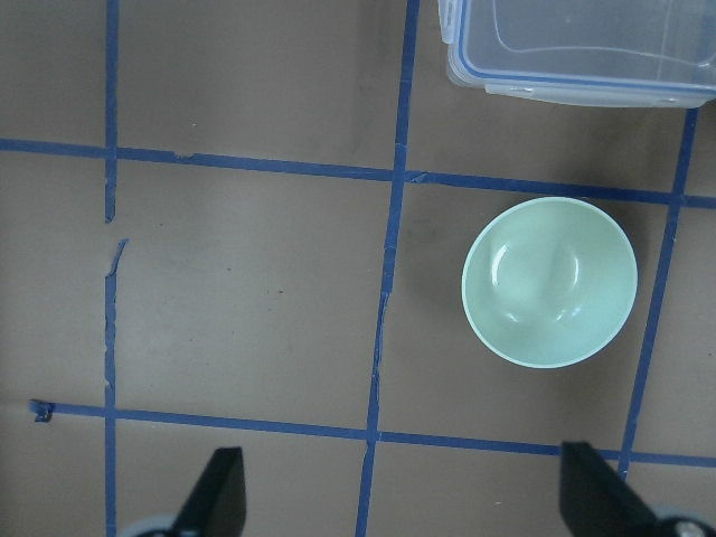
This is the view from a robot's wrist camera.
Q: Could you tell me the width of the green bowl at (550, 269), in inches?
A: It's about 5.3 in across.
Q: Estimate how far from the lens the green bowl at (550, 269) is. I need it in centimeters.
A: About 44.9 cm from the camera.
